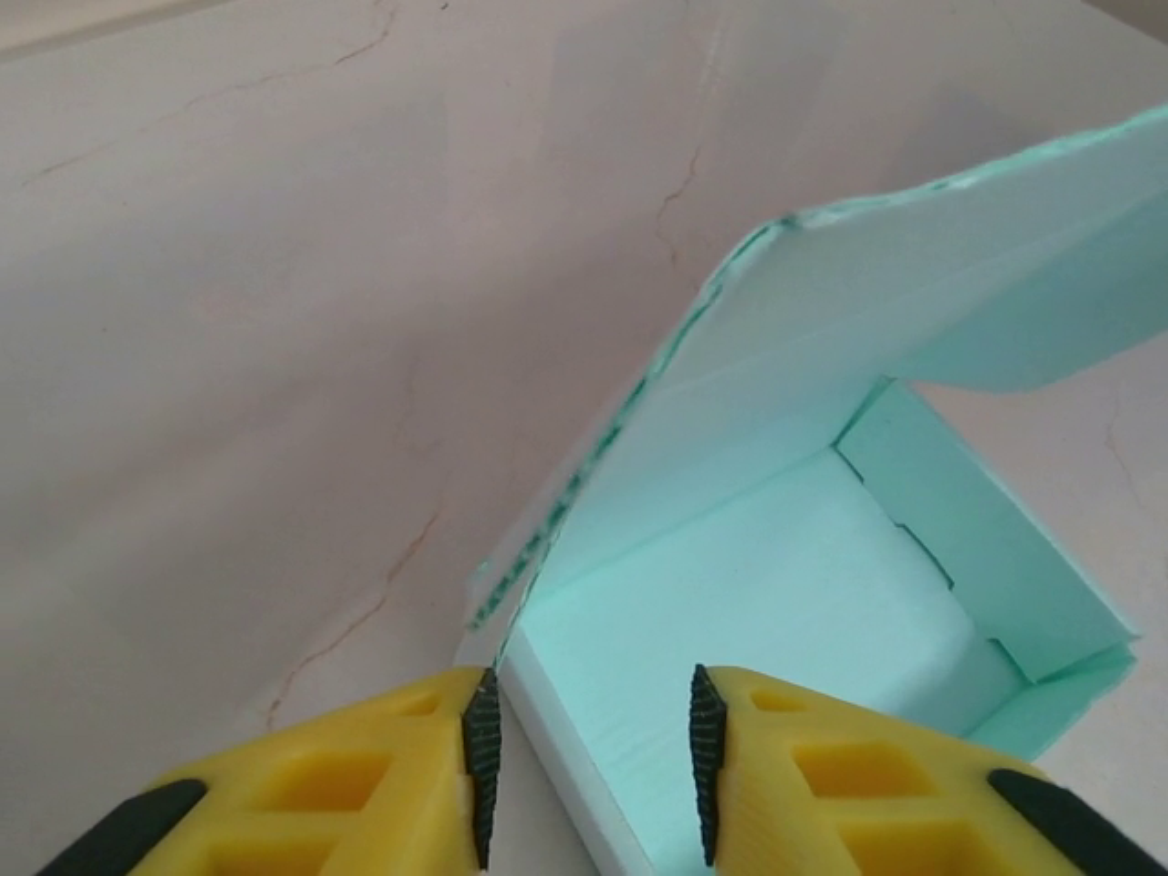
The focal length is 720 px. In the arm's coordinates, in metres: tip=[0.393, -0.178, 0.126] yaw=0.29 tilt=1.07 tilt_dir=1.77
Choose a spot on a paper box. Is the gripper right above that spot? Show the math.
Paper box: at (772, 511)
Spot straight below the gripper: (527, 817)
Offset right in the picture ~ 0.079 m
Offset up in the picture ~ 0.094 m
Picture right, in the arm's axes = (cos(yaw), sin(yaw)) = (cos(0.29), sin(0.29)) = (0.958, 0.286)
Picture up, in the arm's axes = (-sin(yaw), cos(yaw)) = (-0.286, 0.958)
Move = offset right * picture right + offset up * picture up = 0.079 * (0.958, 0.286) + 0.094 * (-0.286, 0.958) = (0.049, 0.113) m
Target = tip + move = (0.393, -0.178) + (0.049, 0.113) = (0.442, -0.065) m
Length of the move = sqrt(0.049**2 + 0.113**2) = 0.123 m
Lined up (within 0.02 m)? 0.123 >= 0.02, so no
